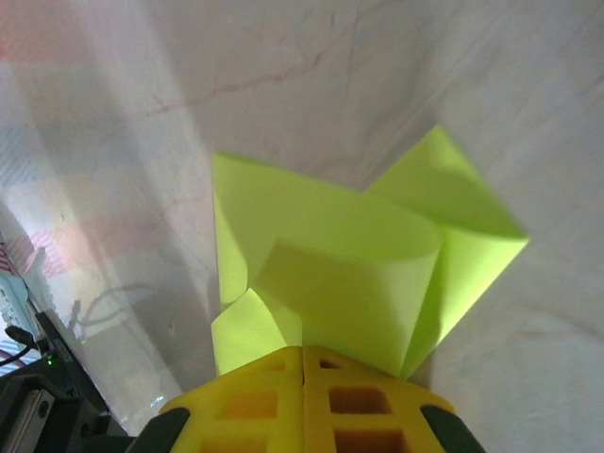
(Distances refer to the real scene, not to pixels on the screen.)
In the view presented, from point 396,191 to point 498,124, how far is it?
0.02 meters

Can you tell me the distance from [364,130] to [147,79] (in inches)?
3.10

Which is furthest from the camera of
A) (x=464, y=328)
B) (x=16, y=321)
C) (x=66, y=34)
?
(x=16, y=321)

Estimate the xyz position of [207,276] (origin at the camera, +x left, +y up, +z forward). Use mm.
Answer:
(29, -16, 120)

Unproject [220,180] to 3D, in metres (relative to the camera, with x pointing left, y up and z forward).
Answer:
(0.020, 0.012, 0.094)

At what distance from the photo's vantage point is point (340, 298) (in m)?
0.07

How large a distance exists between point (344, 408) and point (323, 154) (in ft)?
0.16

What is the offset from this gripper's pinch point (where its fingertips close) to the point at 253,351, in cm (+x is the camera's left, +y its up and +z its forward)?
(1.4, 0.0, 1.3)

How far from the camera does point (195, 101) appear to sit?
9.7cm

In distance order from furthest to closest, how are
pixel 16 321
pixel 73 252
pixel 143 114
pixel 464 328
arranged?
pixel 16 321 → pixel 73 252 → pixel 143 114 → pixel 464 328

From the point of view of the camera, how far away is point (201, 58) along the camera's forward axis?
0.295 ft

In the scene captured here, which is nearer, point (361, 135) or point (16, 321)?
point (361, 135)

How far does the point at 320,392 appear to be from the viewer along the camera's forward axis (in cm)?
6.8

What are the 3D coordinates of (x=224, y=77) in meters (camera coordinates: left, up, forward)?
(0.017, 0.035, 0.086)

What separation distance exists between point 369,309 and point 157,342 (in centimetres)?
13.8

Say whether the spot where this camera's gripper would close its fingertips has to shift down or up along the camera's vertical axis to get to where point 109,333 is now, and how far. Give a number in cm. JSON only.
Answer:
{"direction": "down", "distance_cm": 3.3}

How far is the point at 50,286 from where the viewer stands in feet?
1.15

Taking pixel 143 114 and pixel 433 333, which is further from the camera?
pixel 143 114

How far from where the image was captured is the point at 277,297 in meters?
0.09

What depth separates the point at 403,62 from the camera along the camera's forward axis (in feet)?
0.18

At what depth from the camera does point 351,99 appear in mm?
64

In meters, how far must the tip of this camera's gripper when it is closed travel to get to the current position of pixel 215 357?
0.05

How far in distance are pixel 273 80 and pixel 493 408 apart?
0.07m

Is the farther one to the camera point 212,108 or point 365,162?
point 212,108

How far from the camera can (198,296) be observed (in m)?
0.13

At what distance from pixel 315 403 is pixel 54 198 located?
24.3 centimetres

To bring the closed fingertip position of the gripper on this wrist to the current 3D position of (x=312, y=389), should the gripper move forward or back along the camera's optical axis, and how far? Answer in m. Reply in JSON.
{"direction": "back", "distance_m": 0.024}
